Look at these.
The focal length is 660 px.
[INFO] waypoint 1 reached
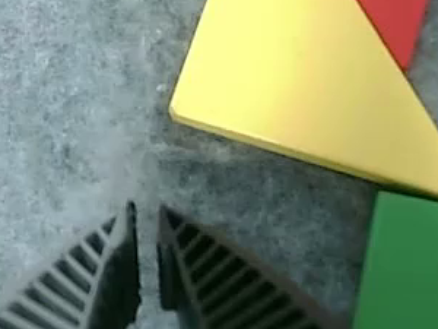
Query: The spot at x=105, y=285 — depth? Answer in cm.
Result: 10.3cm.
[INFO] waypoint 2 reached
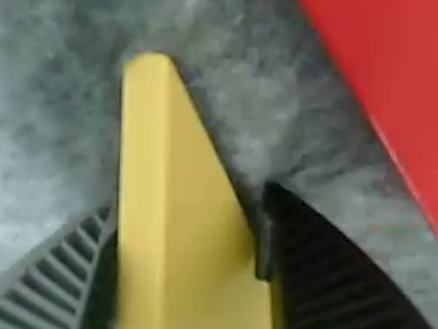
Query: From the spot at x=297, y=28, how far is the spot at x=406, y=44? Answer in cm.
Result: 1.6cm.
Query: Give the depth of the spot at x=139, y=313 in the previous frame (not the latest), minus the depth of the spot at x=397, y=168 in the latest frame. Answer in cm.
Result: 3.6cm.
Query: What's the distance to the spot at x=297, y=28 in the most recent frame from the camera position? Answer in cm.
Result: 10.1cm.
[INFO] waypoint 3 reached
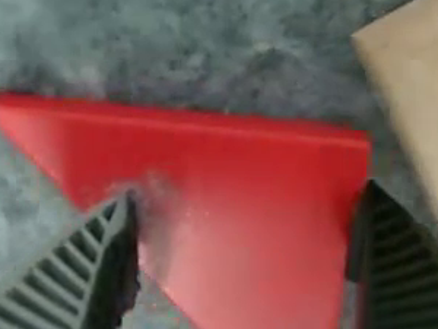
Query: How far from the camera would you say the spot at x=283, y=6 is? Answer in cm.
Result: 11.1cm.
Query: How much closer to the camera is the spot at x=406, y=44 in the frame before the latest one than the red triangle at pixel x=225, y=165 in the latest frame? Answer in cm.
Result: 2.2cm.
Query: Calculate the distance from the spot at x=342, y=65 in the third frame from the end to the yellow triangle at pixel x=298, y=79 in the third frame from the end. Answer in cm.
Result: 1.0cm.
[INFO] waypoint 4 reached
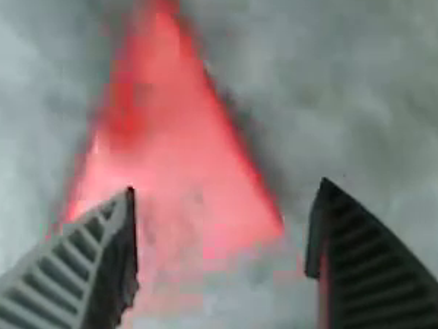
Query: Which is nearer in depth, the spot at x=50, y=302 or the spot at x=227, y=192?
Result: The spot at x=50, y=302.
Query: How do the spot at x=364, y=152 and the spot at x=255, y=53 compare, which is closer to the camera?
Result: The spot at x=255, y=53.
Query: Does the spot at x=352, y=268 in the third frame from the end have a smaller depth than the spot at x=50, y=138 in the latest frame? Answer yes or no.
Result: Yes.
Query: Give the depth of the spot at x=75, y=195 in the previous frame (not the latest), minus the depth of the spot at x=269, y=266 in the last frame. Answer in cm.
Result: -4.0cm.
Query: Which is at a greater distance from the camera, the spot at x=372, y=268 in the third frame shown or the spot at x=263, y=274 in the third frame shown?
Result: The spot at x=263, y=274 in the third frame shown.
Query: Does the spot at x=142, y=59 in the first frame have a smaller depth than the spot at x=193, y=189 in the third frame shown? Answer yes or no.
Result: No.
